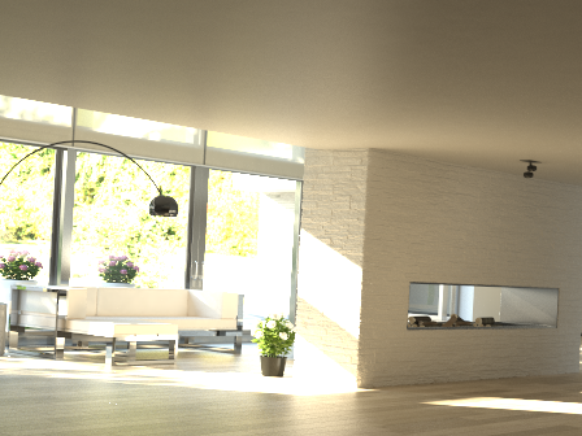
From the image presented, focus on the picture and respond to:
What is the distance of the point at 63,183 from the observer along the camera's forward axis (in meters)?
12.1

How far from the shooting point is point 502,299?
1212 centimetres

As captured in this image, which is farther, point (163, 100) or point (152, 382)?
point (152, 382)

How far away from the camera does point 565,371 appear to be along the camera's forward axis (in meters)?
11.8

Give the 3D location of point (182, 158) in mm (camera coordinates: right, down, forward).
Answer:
(-1238, -674, 13253)

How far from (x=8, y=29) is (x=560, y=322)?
7.86 m

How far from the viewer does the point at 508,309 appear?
12.1 metres

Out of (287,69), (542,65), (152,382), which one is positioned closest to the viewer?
(542,65)

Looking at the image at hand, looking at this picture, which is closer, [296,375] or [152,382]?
[152,382]

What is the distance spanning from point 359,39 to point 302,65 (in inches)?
29.9

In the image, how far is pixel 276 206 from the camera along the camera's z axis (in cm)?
1451

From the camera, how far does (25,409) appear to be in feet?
23.2

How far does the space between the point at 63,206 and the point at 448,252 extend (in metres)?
4.25

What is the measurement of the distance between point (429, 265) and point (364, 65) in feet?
15.0

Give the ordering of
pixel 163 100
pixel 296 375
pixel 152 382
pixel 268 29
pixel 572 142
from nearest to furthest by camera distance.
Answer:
1. pixel 268 29
2. pixel 163 100
3. pixel 572 142
4. pixel 152 382
5. pixel 296 375

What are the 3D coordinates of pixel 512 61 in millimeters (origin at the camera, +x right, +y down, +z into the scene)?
(1021, -720, 5308)

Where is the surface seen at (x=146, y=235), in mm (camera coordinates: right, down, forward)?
(-1619, 199, 12953)

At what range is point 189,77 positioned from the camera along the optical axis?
628 cm

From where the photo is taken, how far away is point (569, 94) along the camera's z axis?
613cm

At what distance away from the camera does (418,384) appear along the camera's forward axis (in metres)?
9.83

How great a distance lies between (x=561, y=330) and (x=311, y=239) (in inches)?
136

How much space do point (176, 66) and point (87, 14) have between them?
1.18m

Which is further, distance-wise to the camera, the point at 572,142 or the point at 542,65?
the point at 572,142
